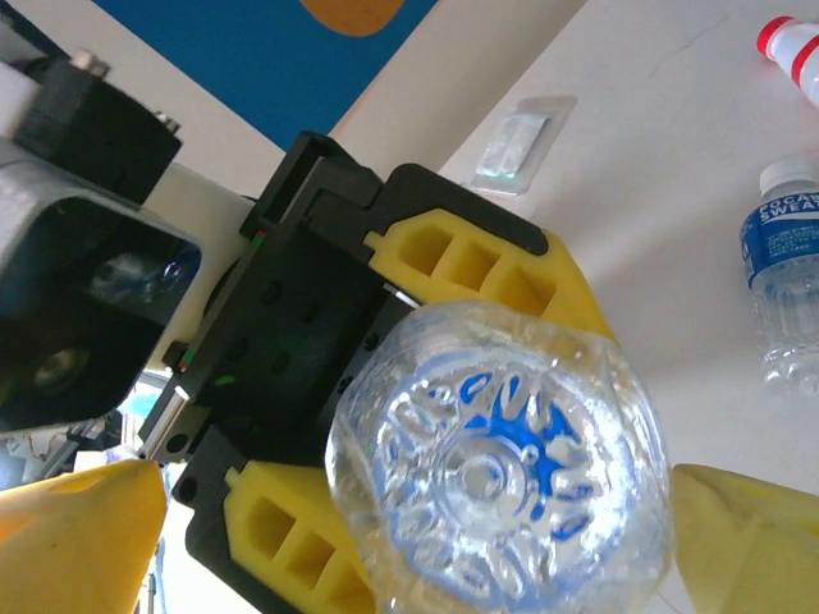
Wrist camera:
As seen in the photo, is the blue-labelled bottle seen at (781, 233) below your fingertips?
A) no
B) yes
A)
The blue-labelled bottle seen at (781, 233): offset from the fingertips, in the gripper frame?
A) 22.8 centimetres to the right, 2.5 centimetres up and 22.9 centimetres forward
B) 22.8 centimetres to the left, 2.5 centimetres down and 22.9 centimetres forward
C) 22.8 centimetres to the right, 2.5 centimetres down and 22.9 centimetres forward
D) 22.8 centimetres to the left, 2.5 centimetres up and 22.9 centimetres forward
C)
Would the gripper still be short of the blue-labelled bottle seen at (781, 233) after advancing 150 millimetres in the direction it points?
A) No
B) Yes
B)
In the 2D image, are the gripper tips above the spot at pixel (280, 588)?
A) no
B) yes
B)
